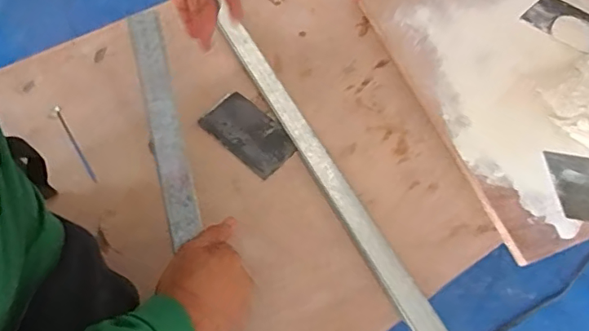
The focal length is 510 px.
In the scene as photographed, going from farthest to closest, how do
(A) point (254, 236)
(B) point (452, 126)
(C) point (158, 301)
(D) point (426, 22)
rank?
(D) point (426, 22) → (B) point (452, 126) → (A) point (254, 236) → (C) point (158, 301)

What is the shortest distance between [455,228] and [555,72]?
29.8cm

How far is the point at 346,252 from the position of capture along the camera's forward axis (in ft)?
2.19

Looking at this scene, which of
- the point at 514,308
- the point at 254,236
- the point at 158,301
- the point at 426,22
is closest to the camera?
the point at 158,301

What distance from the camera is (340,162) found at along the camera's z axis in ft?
2.39

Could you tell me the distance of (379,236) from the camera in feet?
2.22

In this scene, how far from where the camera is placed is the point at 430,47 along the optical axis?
2.667 ft

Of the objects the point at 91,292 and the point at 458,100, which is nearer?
the point at 91,292

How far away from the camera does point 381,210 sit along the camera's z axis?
0.71 m

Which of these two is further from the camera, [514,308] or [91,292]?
[514,308]

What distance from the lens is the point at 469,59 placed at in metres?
0.80

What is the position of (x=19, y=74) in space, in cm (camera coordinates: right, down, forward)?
(-41.0, -13.6, 72.6)

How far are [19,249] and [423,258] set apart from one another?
48.8cm

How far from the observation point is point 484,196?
0.71 meters

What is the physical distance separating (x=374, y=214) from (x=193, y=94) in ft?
1.02

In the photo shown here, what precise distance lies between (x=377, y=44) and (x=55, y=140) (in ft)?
1.69

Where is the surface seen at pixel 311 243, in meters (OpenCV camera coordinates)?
(0.020, 0.099, 0.669)

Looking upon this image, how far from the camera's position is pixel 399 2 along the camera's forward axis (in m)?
0.85

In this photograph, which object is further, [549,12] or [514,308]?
[514,308]

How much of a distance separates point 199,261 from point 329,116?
12.51 inches

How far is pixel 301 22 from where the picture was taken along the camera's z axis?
83.7cm

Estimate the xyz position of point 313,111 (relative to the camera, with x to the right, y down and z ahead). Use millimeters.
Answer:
(27, -82, 758)

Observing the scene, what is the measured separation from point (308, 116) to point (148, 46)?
26.5cm
